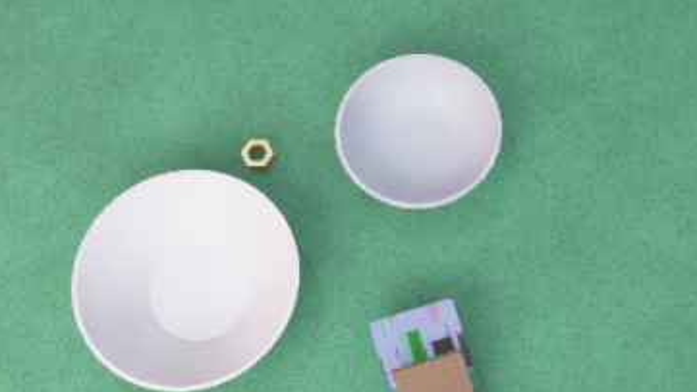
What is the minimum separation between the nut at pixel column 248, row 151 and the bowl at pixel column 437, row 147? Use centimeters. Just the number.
5.0
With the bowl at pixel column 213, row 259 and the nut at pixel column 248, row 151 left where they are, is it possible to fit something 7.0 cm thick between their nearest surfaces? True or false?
false
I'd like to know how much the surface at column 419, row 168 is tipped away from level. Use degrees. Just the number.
0
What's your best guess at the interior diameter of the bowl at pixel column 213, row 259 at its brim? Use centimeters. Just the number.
13.8
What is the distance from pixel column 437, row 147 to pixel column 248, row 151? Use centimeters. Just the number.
12.9
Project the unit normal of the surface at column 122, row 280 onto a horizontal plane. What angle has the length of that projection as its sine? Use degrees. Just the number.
42
